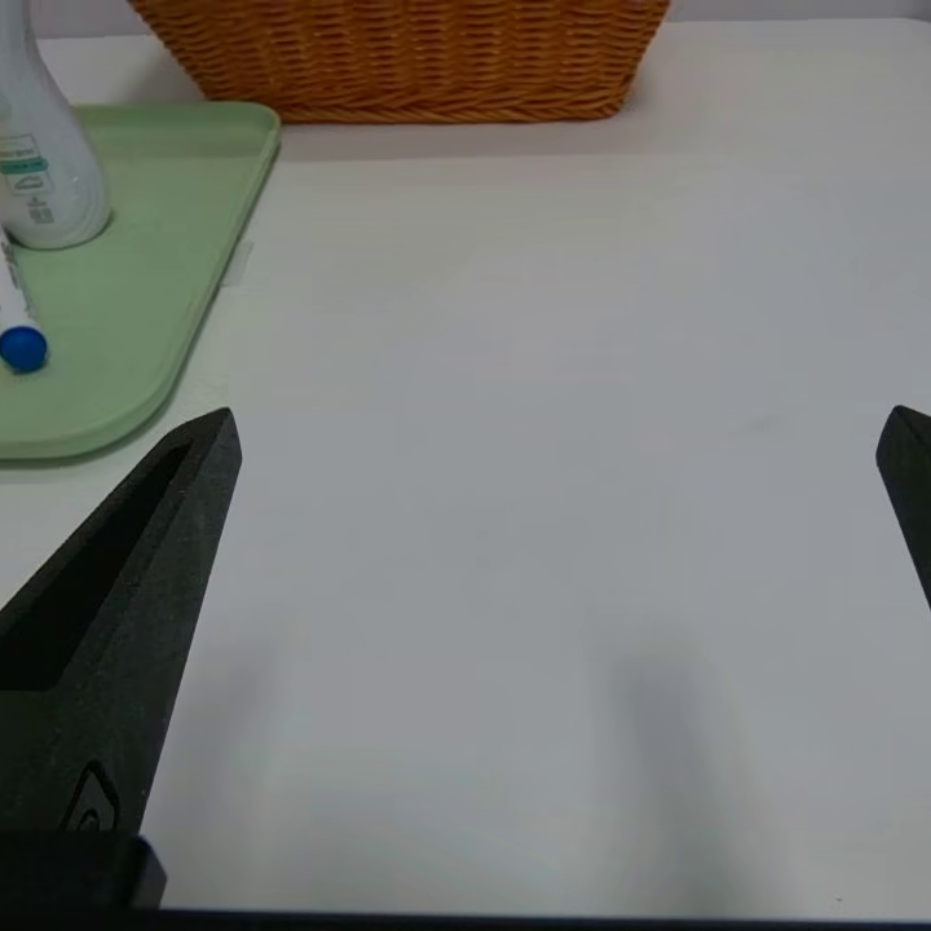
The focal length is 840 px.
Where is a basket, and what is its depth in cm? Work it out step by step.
Pixel: (336, 60)
Opposite edges: (177, 61), (639, 61)
Size in the image = 639 − 177 = 462 px
True size ≈ 23.4 cm
Distance = focal length × true size / size in the image = 840 × 23.4 / 462 = 42.5 cm
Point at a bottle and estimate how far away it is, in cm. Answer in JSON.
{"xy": [38, 166], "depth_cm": 33.5}
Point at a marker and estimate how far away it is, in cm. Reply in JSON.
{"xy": [20, 340], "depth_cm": 29.0}
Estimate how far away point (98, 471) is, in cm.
26.7
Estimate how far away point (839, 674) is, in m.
0.208
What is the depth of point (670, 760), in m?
0.193
